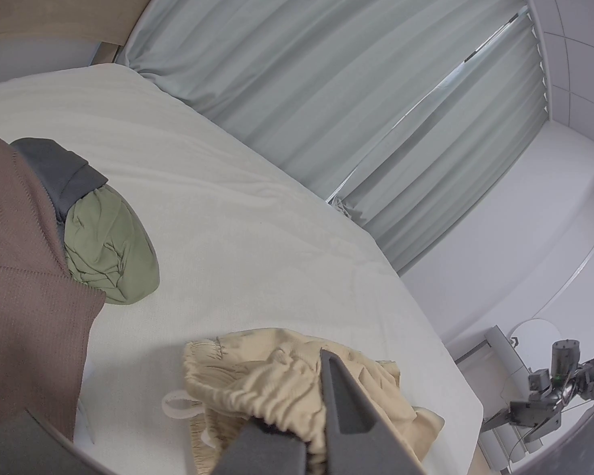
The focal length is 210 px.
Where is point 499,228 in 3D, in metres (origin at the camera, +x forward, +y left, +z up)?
(1.526, -1.990, 0.114)

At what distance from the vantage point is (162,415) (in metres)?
0.125

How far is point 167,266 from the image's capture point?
247 millimetres

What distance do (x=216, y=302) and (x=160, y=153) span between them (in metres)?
0.364

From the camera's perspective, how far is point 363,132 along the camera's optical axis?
1131mm

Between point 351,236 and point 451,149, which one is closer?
point 351,236

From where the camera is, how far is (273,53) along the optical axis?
810 millimetres

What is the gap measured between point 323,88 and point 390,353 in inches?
46.17

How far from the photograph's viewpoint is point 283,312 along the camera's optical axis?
0.336 metres

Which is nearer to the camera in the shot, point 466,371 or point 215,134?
point 215,134

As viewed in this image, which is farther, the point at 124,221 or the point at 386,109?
the point at 386,109

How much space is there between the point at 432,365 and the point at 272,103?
1.336 metres

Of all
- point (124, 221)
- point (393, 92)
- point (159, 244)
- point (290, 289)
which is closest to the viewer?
point (124, 221)

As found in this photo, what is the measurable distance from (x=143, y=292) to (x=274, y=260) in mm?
265

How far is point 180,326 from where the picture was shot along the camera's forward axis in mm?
205

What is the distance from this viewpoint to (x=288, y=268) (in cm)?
44.6

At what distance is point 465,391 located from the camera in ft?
2.050

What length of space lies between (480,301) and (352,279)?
6.312 feet

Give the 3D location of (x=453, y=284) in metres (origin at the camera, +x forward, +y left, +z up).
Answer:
(1.741, -1.570, -0.460)

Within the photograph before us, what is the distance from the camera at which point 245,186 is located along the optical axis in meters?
0.612

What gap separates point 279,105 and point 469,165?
5.251 ft

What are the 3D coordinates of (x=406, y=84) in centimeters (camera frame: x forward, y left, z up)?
(96.5, -62.5, 90.8)

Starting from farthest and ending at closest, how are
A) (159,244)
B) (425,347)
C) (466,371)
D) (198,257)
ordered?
(466,371) > (425,347) > (198,257) > (159,244)
